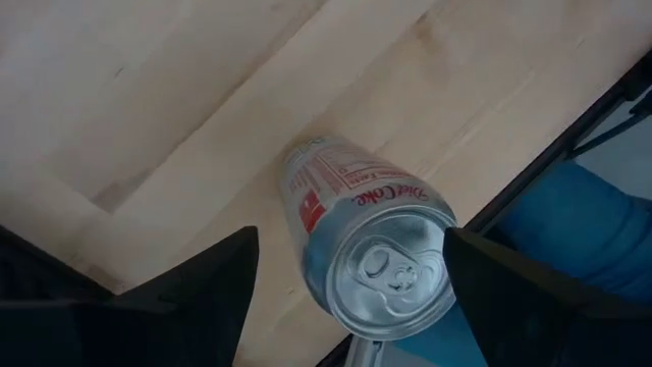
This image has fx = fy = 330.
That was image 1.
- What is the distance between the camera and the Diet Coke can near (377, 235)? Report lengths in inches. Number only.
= 4.4
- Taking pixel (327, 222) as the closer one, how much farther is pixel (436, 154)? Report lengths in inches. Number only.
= 5.3
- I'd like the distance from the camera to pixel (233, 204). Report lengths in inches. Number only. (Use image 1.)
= 8.9
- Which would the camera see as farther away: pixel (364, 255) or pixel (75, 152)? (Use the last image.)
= pixel (75, 152)
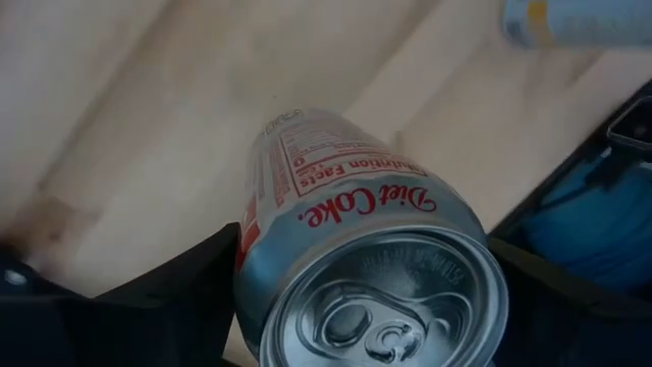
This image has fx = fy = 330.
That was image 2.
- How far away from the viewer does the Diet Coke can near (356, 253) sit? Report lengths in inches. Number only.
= 2.5
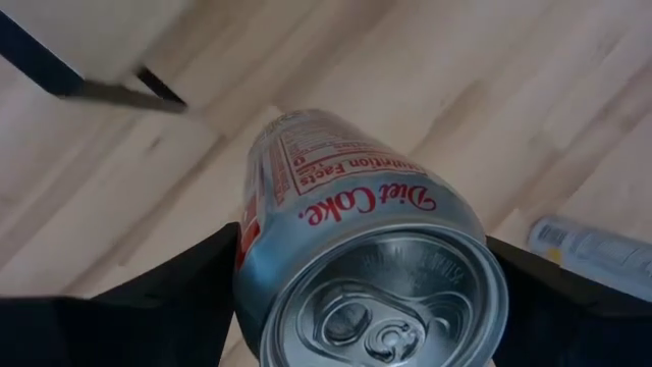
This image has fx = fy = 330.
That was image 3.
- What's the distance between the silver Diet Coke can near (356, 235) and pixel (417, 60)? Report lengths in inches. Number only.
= 11.9
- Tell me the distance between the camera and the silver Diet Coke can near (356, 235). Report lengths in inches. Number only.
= 2.5
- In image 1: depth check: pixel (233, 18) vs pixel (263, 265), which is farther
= pixel (263, 265)
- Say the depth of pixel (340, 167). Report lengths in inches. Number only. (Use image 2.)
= 3.0
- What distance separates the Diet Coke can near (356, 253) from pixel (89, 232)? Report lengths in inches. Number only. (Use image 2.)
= 10.9
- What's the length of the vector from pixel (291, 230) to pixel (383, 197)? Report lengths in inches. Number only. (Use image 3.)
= 0.8
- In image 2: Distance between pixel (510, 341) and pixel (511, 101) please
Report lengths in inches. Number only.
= 10.2
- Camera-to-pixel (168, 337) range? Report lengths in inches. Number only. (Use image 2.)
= 2.4
